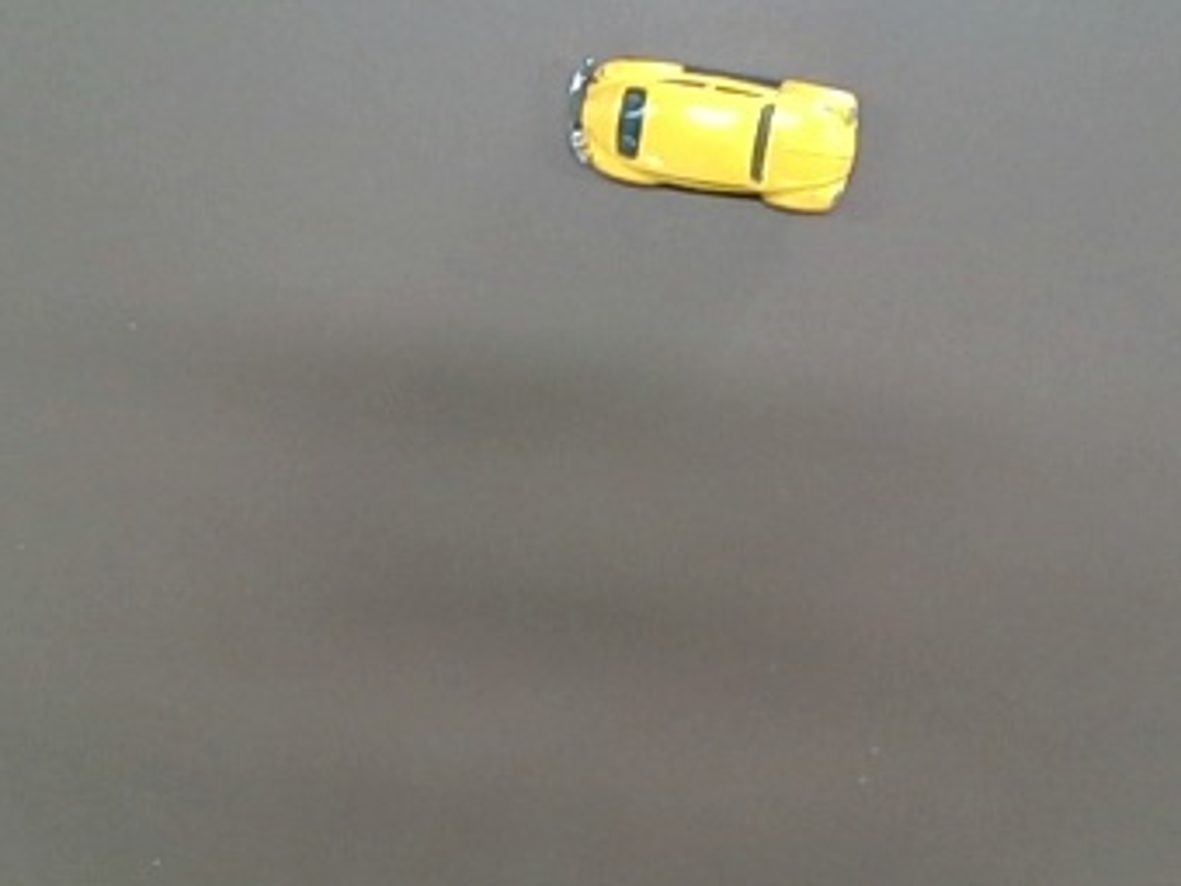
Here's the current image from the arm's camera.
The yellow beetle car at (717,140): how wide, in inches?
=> It's about 1.8 inches across.
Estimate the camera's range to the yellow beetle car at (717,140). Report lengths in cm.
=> About 50.5 centimetres.
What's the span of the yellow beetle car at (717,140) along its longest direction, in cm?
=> My estimate is 11.0 centimetres.
